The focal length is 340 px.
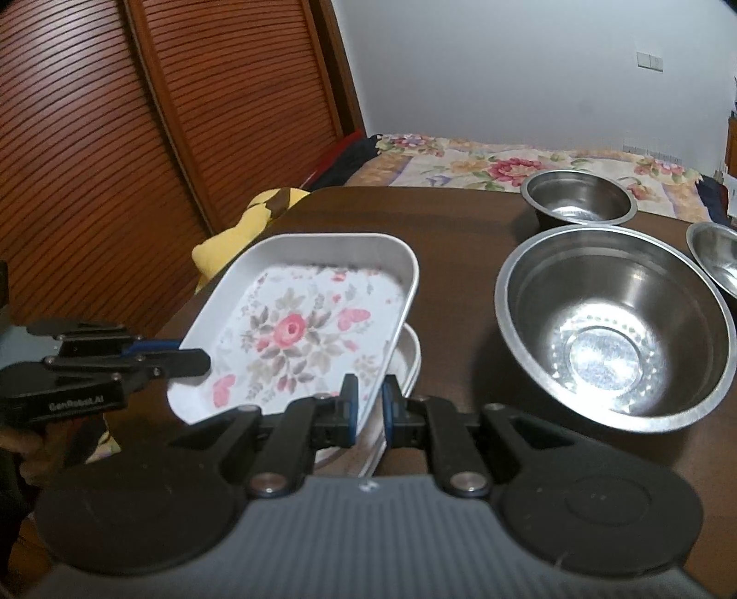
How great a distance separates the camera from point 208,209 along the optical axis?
0.84 meters

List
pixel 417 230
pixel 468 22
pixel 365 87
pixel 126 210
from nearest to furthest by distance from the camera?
pixel 417 230 < pixel 126 210 < pixel 468 22 < pixel 365 87

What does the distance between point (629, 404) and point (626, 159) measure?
1322mm

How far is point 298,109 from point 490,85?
1276 millimetres

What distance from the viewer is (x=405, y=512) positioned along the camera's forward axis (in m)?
0.05

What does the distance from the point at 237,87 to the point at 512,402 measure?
3.470ft

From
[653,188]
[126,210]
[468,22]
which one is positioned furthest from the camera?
[468,22]

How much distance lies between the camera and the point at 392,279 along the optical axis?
0.610ft

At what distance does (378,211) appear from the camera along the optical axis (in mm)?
431

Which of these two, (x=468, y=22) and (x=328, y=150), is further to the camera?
(x=468, y=22)

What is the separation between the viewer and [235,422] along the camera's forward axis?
84 millimetres

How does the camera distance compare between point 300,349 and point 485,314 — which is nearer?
point 300,349

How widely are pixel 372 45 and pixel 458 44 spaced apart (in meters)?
0.57

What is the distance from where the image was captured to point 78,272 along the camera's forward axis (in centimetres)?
57.3

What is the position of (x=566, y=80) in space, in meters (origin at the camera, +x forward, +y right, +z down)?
(1.387, 1.105, -1.256)

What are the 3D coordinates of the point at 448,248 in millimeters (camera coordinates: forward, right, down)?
(338, 78, -55)

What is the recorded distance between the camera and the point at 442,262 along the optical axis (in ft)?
1.06

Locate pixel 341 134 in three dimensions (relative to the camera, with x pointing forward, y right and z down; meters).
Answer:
(1.292, -0.123, -0.698)

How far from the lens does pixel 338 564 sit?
39mm

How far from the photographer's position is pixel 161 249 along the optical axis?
2.537 ft

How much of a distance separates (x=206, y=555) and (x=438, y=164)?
1.30m

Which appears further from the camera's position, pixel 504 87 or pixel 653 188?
pixel 504 87

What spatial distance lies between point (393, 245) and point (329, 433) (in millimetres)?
115
